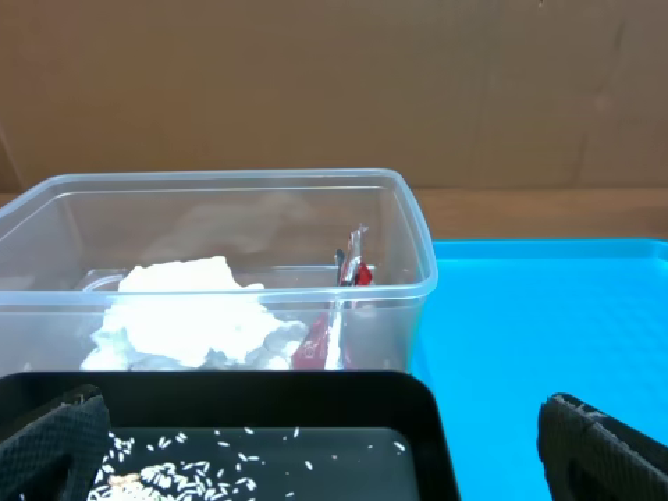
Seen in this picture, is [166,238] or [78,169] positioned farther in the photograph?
[78,169]

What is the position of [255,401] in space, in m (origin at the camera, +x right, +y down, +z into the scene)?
(-0.049, 0.094, 0.279)

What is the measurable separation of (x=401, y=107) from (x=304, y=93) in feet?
0.405

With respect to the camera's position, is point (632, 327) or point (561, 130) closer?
point (632, 327)

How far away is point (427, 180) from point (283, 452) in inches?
17.34

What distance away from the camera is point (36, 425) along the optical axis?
7.2 centimetres

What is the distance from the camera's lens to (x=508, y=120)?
1.883 ft

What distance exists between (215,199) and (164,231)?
6.2 centimetres

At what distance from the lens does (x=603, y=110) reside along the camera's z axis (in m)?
0.567

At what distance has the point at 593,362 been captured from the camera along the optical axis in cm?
33.5

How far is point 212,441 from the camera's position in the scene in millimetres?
279

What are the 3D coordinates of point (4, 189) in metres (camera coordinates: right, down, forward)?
(-0.503, -0.092, 0.675)

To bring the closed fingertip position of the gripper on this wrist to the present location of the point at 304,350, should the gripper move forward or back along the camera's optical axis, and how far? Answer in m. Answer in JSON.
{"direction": "forward", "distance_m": 0.182}

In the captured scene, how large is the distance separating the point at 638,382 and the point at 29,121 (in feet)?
2.455

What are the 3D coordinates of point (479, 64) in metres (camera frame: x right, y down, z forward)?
(0.173, -0.222, 0.541)

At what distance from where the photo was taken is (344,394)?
0.278m

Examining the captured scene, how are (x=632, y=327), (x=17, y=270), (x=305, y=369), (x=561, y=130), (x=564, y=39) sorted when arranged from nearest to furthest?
(x=305, y=369)
(x=17, y=270)
(x=632, y=327)
(x=564, y=39)
(x=561, y=130)

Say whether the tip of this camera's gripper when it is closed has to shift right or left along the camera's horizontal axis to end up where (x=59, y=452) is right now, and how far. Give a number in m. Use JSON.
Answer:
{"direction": "left", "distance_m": 0.045}

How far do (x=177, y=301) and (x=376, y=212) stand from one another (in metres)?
0.217

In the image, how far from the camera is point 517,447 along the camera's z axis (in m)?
0.274

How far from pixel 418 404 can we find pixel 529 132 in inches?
17.38

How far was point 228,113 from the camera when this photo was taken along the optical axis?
0.584 metres

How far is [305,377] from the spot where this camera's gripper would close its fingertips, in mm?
183

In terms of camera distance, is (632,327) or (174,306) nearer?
(174,306)

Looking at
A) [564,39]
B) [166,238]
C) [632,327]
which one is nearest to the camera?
[632,327]

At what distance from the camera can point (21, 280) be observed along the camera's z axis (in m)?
0.346

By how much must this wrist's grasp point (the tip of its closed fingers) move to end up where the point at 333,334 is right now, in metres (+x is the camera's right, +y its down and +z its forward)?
(0.002, 0.016, 0.174)
